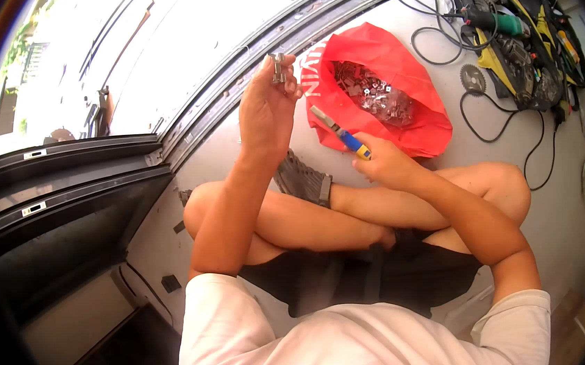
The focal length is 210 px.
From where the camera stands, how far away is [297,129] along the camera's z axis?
1.792 feet

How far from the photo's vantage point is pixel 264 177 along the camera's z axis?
0.959 feet

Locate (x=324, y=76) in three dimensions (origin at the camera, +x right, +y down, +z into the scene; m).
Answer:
(0.066, -0.227, 0.415)

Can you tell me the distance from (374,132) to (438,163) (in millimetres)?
246

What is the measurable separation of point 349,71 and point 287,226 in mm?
410

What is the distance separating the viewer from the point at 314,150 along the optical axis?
0.553 metres

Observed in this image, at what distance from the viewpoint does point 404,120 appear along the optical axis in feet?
1.496

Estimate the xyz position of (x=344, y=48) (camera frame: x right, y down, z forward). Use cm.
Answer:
(10.5, -28.1, 37.4)

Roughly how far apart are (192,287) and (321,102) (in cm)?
43.4

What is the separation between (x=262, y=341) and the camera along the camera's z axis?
0.764ft

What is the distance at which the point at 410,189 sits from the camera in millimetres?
278

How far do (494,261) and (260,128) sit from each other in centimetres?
40.0

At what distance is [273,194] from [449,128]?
432mm

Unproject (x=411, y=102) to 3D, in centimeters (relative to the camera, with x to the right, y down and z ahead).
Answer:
(28.8, -19.6, 43.6)

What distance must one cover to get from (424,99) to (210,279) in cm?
54.4

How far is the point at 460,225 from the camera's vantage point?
0.806ft

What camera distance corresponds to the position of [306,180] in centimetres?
48.2

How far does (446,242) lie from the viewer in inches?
13.05

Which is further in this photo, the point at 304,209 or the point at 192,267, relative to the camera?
the point at 304,209
